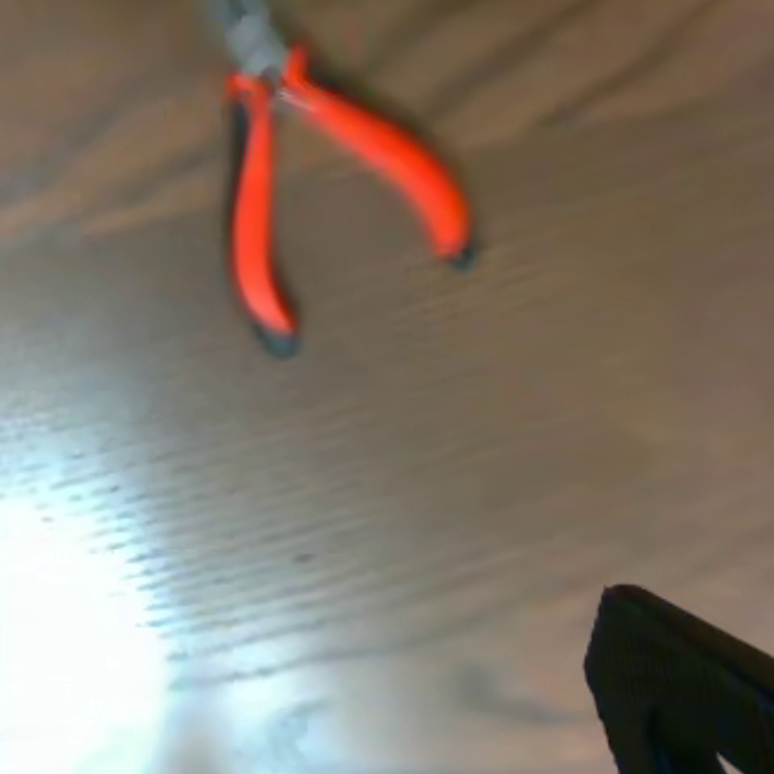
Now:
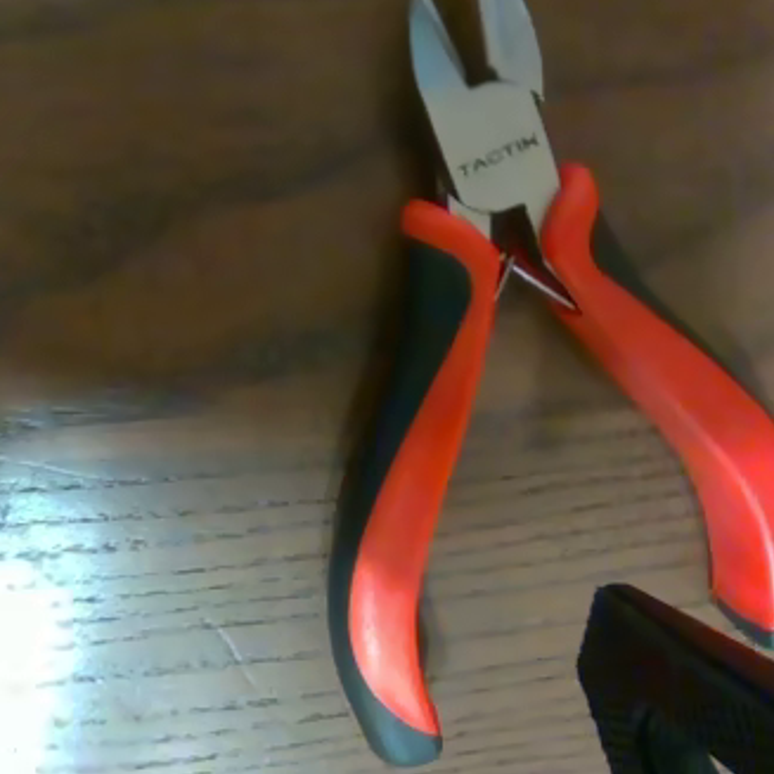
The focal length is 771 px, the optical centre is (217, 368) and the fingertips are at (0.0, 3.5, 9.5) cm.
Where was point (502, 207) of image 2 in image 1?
[262, 69]
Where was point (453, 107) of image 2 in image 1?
[232, 30]
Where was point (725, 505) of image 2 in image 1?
[411, 194]
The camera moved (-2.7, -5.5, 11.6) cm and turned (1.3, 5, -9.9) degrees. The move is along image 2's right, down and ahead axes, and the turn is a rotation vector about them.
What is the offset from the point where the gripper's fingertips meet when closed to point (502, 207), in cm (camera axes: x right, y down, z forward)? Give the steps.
Match in image 1: (262, 69)
Lens distortion: small
Without the rotation = (262, 69) rotated by (-1.3, -5, 9.9) degrees = (244, 96)
Shift in x = 244 - 502 = -258 px
Pixels from centre = 244 - 217 = 27 px
Depth = (focal length × move right - pixels from centre × move ahead) / shift = (771 × (-2.7) - 27 × 11.6) / (-258) = (-2081.7 - 313.2) / (-258) = -2394.9 / (-258) = 9.3 cm
Right of the camera = (x - centre x) × depth / focal length = (502 - 217) × 9.3 / 771 = 3.4 cm
Down from the camera = (y - centre y) × depth / focal length = (207 - 368) × 9.3 / 771 = -1.9 cm
Offset = (right, down, depth) - fingertips = (3.4, -1.9, 9.3) - (0.0, 3.5, 9.5) = (3.4, -5.4, -0.2) cm
Between the fingers? no
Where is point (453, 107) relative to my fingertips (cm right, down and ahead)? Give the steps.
Match in image 1: (232, 30)
Lens distortion: small
Without the rotation = (232, 30) rotated by (-1.3, -5, 9.9) degrees = (221, 53)
Shift in x = 221 - 453 = -232 px
Pixels from centre = 221 - 217 = 4 px
Depth = (focal length × move right - pixels from centre × move ahead) / shift = (771 × (-2.7) - 4 × 11.6) / (-232) = (-2081.7 - 46.4) / (-232) = -2128.1 / (-232) = 9.2 cm
Right of the camera = (x - centre x) × depth / focal length = (453 - 217) × 9.2 / 771 = 2.8 cm
Down from the camera = (y - centre y) × depth / focal length = (107 - 368) × 9.2 / 771 = -3.1 cm
Offset = (right, down, depth) - fingertips = (2.8, -3.1, 9.2) - (0.0, 3.5, 9.5) = (2.8, -6.6, -0.3) cm
Between the fingers? no
